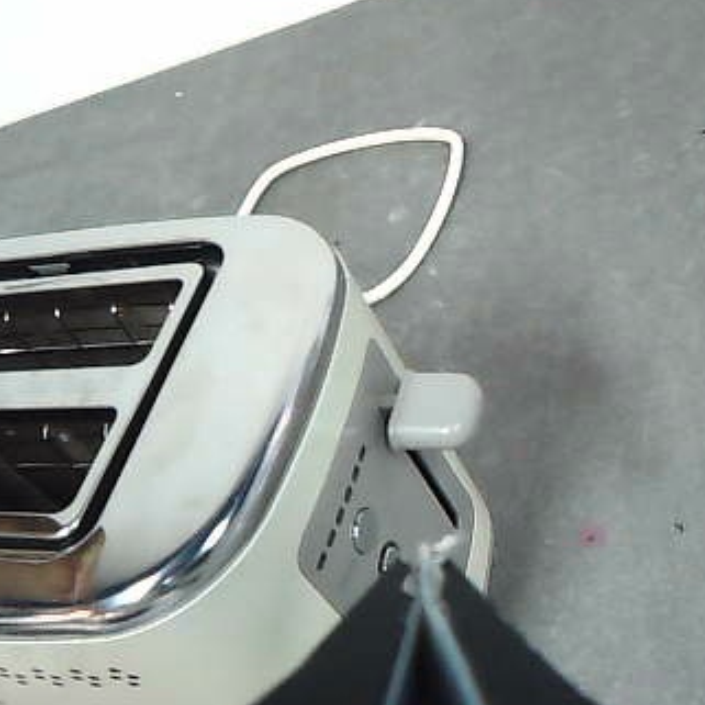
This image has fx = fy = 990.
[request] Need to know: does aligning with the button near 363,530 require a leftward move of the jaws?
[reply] yes
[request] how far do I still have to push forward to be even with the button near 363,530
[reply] 6.0 inches
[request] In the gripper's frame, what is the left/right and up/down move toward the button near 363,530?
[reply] left 0.9 inches, down 3.1 inches
